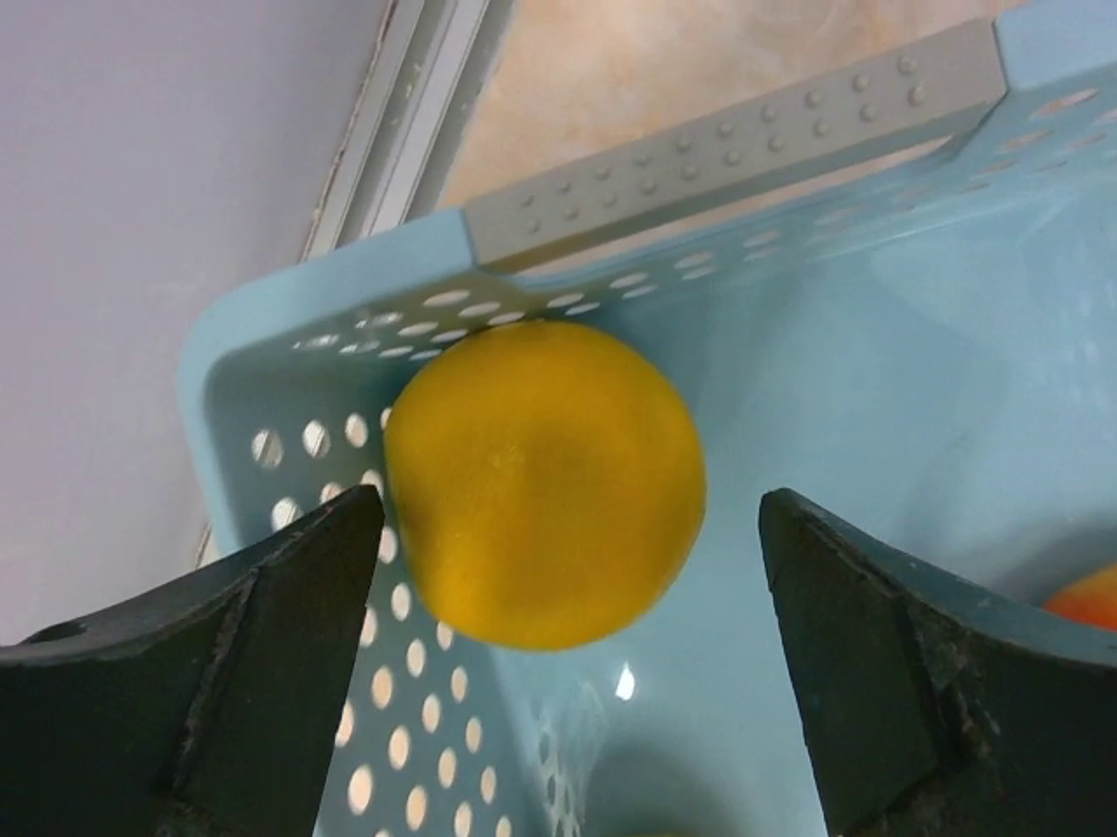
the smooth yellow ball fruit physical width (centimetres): 7
